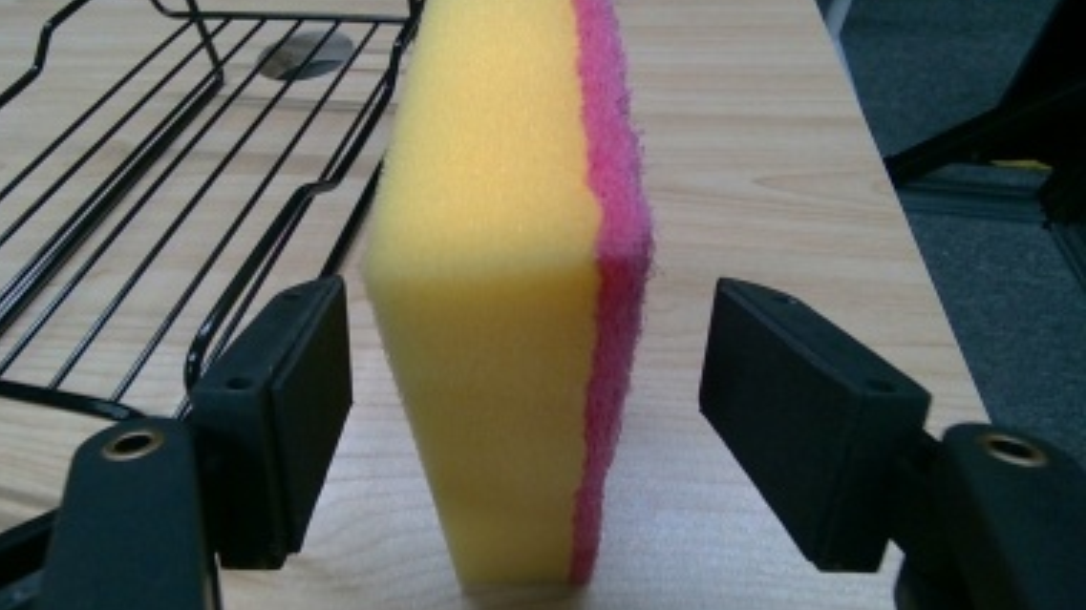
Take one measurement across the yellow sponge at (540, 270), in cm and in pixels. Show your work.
Actual span ≈ 2.8 cm
Opposite edges: (365, 270), (649, 270)
Span in the image = 649 − 365 = 284 px
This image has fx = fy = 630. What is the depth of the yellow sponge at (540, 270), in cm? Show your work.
Distance = focal length × actual span ÷ span in the image = 630 × 2.8 ÷ 284 = 6.2 cm
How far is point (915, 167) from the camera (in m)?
1.053
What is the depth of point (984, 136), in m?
0.988
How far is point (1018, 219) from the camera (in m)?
1.015
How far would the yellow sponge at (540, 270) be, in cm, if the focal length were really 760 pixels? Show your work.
Distance = focal length × actual span ÷ span in the image = 760 × 2.8 ÷ 284 = 7.5 cm
